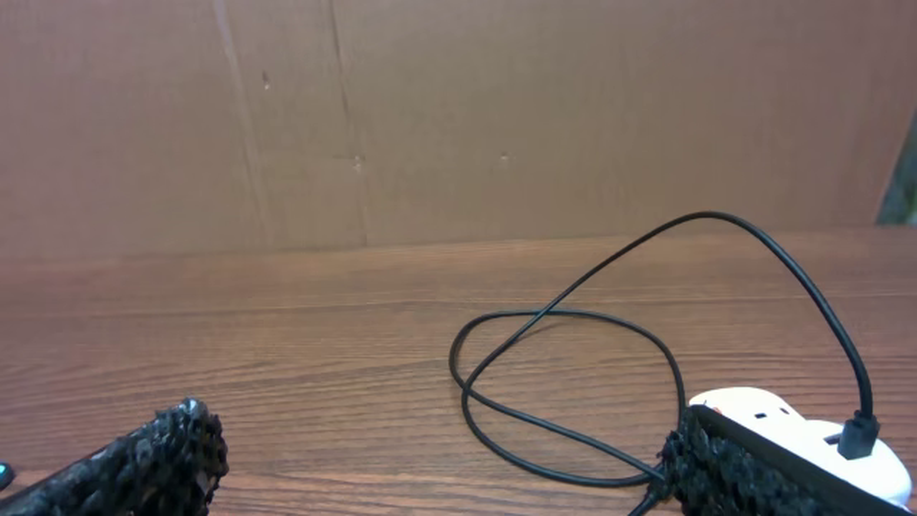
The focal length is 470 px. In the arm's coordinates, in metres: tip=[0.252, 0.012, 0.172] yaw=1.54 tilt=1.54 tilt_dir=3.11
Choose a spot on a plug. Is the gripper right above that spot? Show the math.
Plug: at (861, 427)
Going straight down, the gripper lands: below the picture
Offset right in the picture: about 0.183 m
Offset up in the picture: about 0.090 m
Picture right, in the arm's axes = (cos(yaw), sin(yaw)) = (cos(1.54), sin(1.54)) = (0.031, 1.000)
Picture up, in the arm's axes = (-sin(yaw), cos(yaw)) = (-1.000, 0.031)
Move = offset right * picture right + offset up * picture up = 0.183 * (0.031, 1.000) + 0.090 * (-1.000, 0.031) = (-0.084, 0.186) m
New position = tip + move = (0.252, 0.012) + (-0.084, 0.186) = (0.168, 0.198) m
Length of the move = sqrt((-0.084)^2 + 0.186^2) = 0.204 m
Lined up (within 0.02 m)? 0.204 >= 0.02, so no
